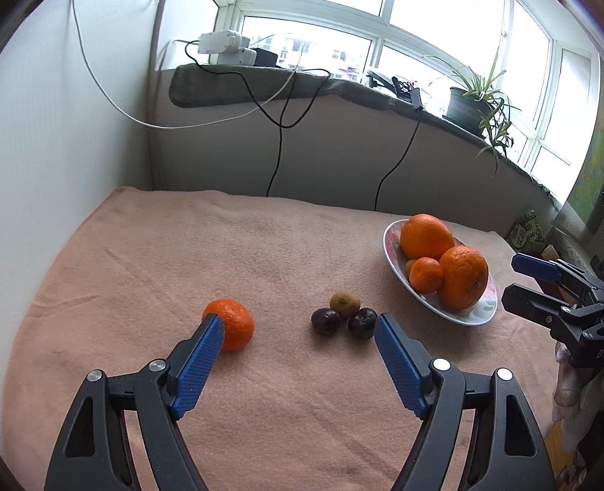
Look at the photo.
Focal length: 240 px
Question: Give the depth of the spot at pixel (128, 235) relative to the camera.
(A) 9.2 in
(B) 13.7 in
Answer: (A)

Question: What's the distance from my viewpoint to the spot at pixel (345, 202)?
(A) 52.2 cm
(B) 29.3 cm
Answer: (A)

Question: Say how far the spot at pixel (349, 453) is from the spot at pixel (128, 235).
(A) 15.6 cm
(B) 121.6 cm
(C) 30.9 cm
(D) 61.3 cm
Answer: (C)

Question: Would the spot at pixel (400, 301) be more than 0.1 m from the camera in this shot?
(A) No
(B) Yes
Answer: (B)

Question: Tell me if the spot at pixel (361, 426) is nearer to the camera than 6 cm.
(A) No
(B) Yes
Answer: (A)

